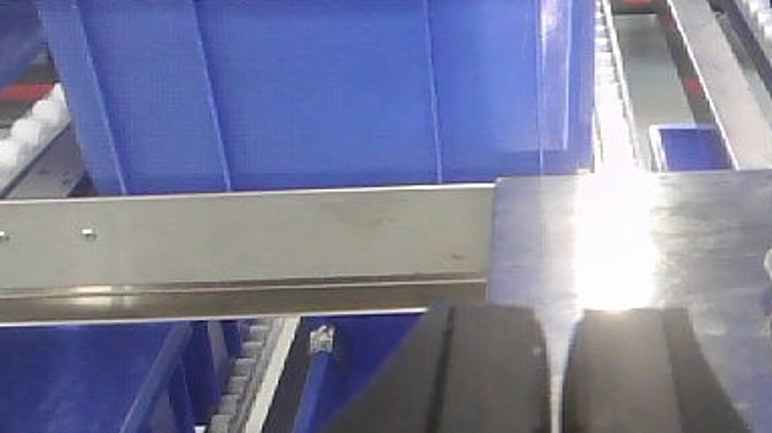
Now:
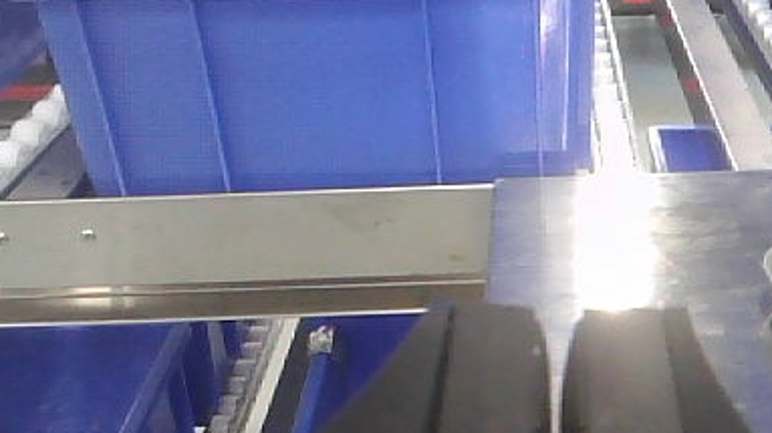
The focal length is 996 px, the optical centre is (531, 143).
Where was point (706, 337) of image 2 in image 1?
[707, 336]
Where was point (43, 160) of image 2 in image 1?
[43, 159]
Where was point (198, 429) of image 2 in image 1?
[199, 429]
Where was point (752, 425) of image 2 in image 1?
[754, 425]
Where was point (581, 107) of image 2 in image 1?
[582, 106]
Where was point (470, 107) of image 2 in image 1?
[471, 106]
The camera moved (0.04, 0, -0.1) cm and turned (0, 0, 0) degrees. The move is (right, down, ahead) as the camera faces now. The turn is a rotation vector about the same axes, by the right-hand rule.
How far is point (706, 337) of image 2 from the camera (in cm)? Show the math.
Match in image 1: (707, 336)
Lens distortion: small
Corrected for the turn = (707, 336) rotated by (0, 0, 0) degrees = (707, 336)
Shift in x = 707 - 706 = 1 px, too small to triangulate
Depth ≈ 43.7 cm
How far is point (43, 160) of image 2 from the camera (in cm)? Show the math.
Match in image 1: (43, 159)
Lens distortion: small
Corrected for the turn = (43, 159) rotated by (0, 0, 0) degrees = (43, 159)
Shift in y = 159 - 160 = -1 px, too small to triangulate
Depth ≈ 70.6 cm
